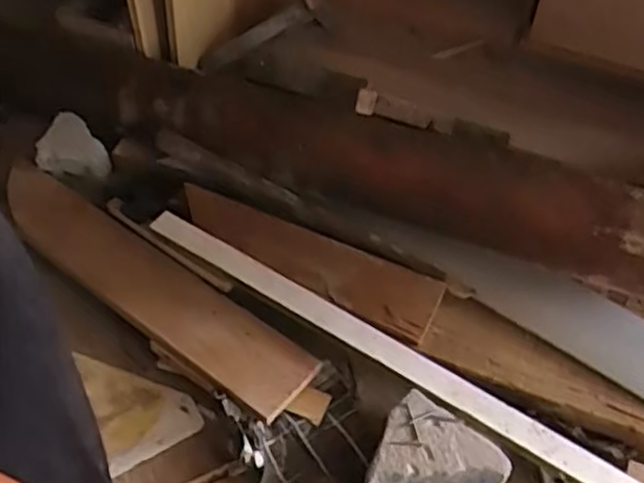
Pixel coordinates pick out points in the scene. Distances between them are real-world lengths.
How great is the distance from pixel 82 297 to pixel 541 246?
1.867 feet

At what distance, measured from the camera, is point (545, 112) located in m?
1.144

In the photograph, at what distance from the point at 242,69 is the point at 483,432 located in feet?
2.320

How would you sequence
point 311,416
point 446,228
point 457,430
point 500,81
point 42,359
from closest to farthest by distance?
point 42,359 → point 457,430 → point 311,416 → point 446,228 → point 500,81

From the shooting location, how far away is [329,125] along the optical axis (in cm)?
90.7

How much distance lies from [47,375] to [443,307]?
505 mm

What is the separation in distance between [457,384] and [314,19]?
0.661 metres

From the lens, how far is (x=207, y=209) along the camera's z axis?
36.17 inches

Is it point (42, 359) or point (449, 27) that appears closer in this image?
point (42, 359)

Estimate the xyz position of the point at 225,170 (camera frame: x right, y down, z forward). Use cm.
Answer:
(-13.3, -9.8, 93.4)

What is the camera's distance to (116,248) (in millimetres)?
861

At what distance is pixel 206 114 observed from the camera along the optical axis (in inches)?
38.79

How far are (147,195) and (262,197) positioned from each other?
6.40 inches

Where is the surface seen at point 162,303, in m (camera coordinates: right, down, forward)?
(-0.193, 0.076, 0.822)

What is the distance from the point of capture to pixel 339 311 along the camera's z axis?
812mm

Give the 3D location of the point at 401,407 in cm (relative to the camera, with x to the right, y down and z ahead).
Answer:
(8.6, 17.9, 72.7)

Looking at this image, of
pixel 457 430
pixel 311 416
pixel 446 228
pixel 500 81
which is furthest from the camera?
pixel 500 81

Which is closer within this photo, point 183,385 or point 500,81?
point 183,385

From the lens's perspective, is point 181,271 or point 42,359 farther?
point 181,271

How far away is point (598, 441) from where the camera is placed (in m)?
0.769

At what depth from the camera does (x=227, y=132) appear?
0.983 metres

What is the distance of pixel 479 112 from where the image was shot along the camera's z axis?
116.0cm

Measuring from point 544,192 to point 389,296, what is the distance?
23.9 cm
